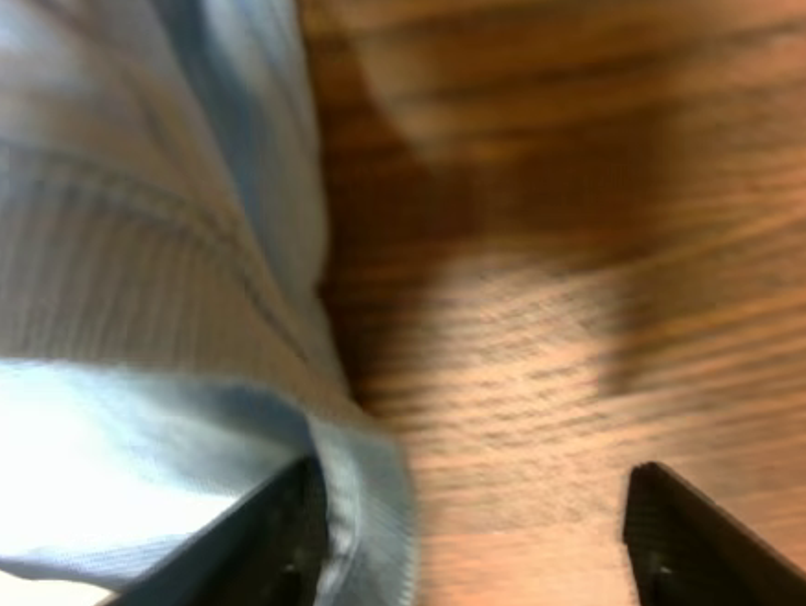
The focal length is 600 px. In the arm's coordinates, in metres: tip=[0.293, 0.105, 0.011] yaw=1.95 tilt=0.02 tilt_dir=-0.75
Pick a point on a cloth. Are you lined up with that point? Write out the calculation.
Cloth: pixel (109, 240)
Spot straight below the gripper: (476, 411)
Offset right in the image ~ -0.052 m
Offset up in the image ~ 0.040 m
Image right, in the arm's axes = (cos(yaw), sin(yaw)) = (cos(1.95), sin(1.95)) = (-0.370, 0.929)
Image up, in the arm's axes = (-sin(yaw), cos(yaw)) = (-0.929, -0.370)
Move = offset right * image right + offset up * image up = -0.052 * (-0.370, 0.929) + 0.040 * (-0.929, -0.370) = (-0.018, -0.063) m
Goal = tip + move = (0.293, 0.105) + (-0.018, -0.063) = (0.275, 0.042) m
Distance to move = sqrt((-0.018)**2 + (-0.063)**2) = 0.066 m
Lined up (within 0.02 m)? 0.066 >= 0.02, so no
